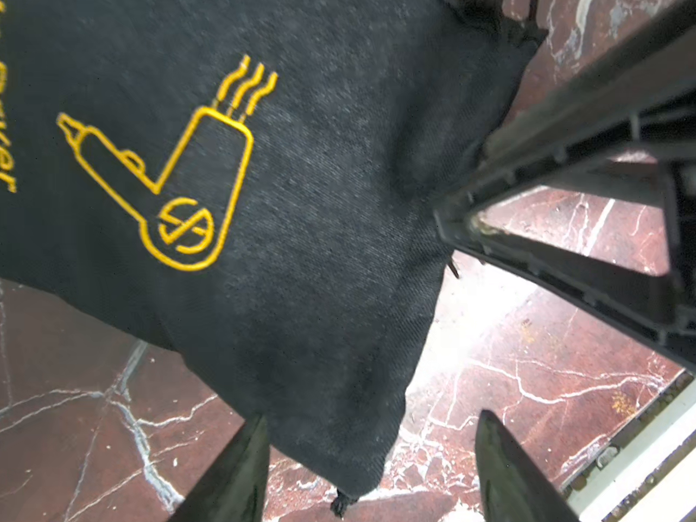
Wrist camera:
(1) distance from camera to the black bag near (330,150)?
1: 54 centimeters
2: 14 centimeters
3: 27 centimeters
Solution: 2
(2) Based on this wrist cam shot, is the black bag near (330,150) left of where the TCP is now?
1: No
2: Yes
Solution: 2
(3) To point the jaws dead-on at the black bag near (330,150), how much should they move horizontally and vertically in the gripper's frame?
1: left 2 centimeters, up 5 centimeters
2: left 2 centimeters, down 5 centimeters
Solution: 1
